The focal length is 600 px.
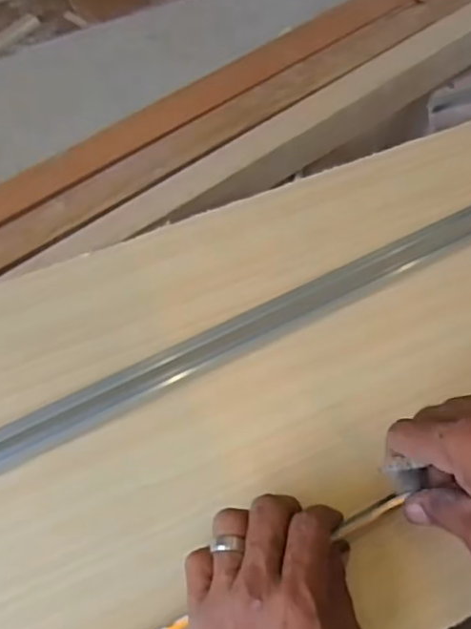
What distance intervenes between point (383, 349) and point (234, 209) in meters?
0.16

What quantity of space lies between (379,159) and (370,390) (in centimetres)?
22.0

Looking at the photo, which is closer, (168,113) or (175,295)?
(175,295)

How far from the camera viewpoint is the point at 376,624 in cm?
36.2

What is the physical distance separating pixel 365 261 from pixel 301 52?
23.4 centimetres

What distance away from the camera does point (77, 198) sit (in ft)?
1.75

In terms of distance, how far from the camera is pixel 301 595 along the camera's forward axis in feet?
0.99

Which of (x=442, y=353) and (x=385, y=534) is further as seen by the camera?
(x=442, y=353)

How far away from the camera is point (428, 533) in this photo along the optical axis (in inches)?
15.33

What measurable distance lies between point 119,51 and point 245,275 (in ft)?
1.91

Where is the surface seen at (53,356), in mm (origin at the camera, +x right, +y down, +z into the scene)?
(-131, 30, 438)

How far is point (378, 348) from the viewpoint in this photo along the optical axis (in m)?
0.44

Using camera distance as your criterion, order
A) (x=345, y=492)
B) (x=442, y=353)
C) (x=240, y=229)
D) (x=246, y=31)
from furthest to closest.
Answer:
(x=246, y=31)
(x=240, y=229)
(x=442, y=353)
(x=345, y=492)

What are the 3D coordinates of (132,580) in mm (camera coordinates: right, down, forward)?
(-64, 164, 372)

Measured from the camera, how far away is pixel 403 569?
38.0 centimetres

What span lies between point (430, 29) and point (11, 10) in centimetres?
66.8

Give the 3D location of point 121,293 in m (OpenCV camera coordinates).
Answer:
(-0.085, -0.016, 0.456)

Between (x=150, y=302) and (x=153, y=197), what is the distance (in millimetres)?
116

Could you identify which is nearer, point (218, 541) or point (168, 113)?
point (218, 541)

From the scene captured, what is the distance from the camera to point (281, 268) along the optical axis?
0.47 metres

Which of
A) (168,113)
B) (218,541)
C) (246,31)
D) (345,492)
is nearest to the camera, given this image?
(218,541)

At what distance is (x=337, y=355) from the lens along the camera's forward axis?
440 mm

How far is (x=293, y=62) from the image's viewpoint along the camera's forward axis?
0.57m
